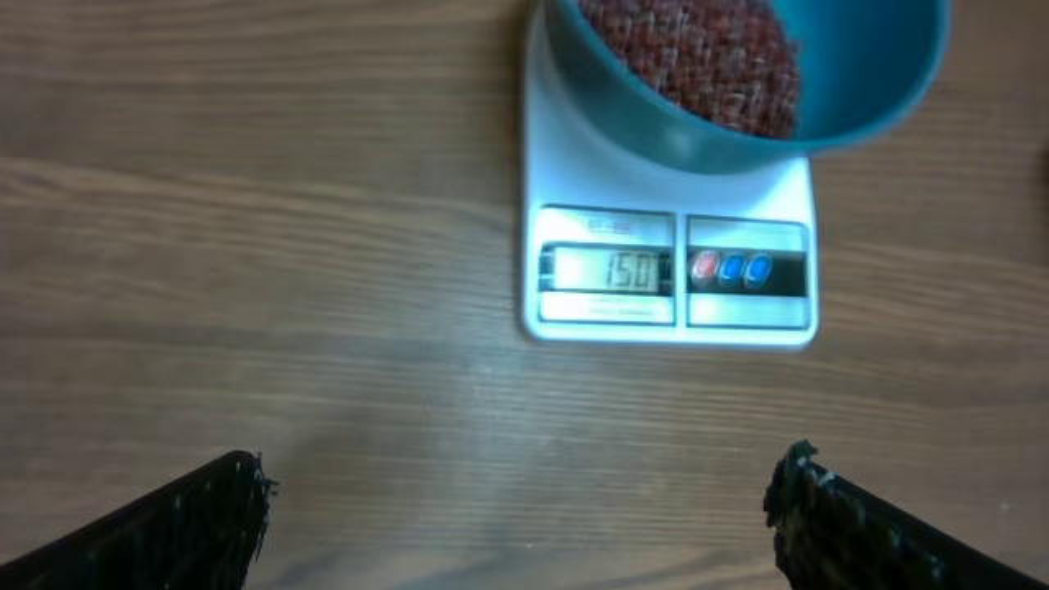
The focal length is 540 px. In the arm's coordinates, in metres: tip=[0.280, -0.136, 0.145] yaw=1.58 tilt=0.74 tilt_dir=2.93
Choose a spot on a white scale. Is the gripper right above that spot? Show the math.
White scale: pixel (672, 251)
Going straight down, the gripper lands at: (455, 457)
Gap right in the picture: about 0.099 m
Gap up in the picture: about 0.096 m
Picture right, in the arm's axes = (cos(yaw), sin(yaw)) = (cos(1.58), sin(1.58)) = (-0.009, 1.000)
Picture up, in the arm's axes = (-sin(yaw), cos(yaw)) = (-1.000, -0.009)
Move = gap right * picture right + gap up * picture up = 0.099 * (-0.009, 1.000) + 0.096 * (-1.000, -0.009) = (-0.097, 0.098) m
Goal = tip + move = (0.280, -0.136) + (-0.097, 0.098) = (0.183, -0.038) m
Length of the move = sqrt((-0.097)^2 + 0.098^2) = 0.138 m
Lined up (within 0.02 m)? 0.138 >= 0.02, so no
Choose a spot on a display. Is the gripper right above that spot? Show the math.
Display: pixel (592, 269)
Going straight down, the gripper lands at: (455, 457)
Gap right in the picture: about 0.059 m
Gap up in the picture: about 0.085 m
Picture right, in the arm's axes = (cos(yaw), sin(yaw)) = (cos(1.58), sin(1.58)) = (-0.009, 1.000)
Picture up, in the arm's axes = (-sin(yaw), cos(yaw)) = (-1.000, -0.009)
Move = gap right * picture right + gap up * picture up = 0.059 * (-0.009, 1.000) + 0.085 * (-1.000, -0.009) = (-0.086, 0.058) m
Goal = tip + move = (0.280, -0.136) + (-0.086, 0.058) = (0.194, -0.078) m
Length of the move = sqrt((-0.086)^2 + 0.058^2) = 0.104 m
Lined up (within 0.02 m)? 0.104 >= 0.02, so no
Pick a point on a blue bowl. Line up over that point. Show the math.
Blue bowl: pixel (872, 41)
Going straight down, the gripper lands at: (455, 457)
Gap right in the picture: about 0.172 m
Gap up in the picture: about 0.180 m
Picture right, in the arm's axes = (cos(yaw), sin(yaw)) = (cos(1.58), sin(1.58)) = (-0.009, 1.000)
Picture up, in the arm's axes = (-sin(yaw), cos(yaw)) = (-1.000, -0.009)
Move = gap right * picture right + gap up * picture up = 0.172 * (-0.009, 1.000) + 0.180 * (-1.000, -0.009) = (-0.182, 0.170) m
Goal = tip + move = (0.280, -0.136) + (-0.182, 0.170) = (0.098, 0.034) m
Length of the move = sqrt((-0.182)^2 + 0.170^2) = 0.249 m
Already lined up (within 0.02 m)? 0.249 >= 0.02, so no
